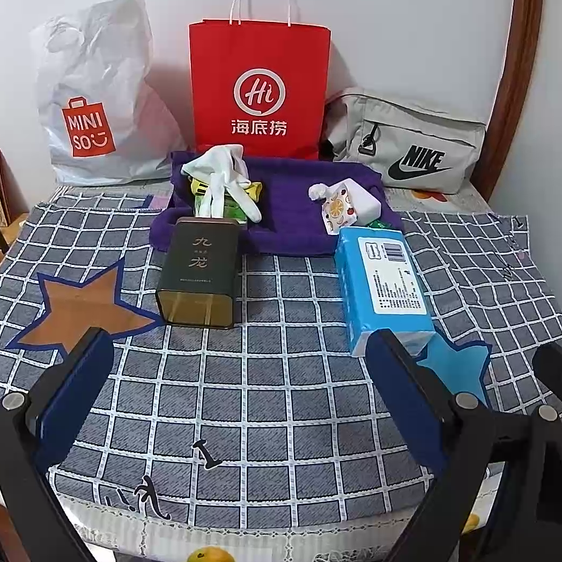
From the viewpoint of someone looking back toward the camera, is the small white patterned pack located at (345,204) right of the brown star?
no
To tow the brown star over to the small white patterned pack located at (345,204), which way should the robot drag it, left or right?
right
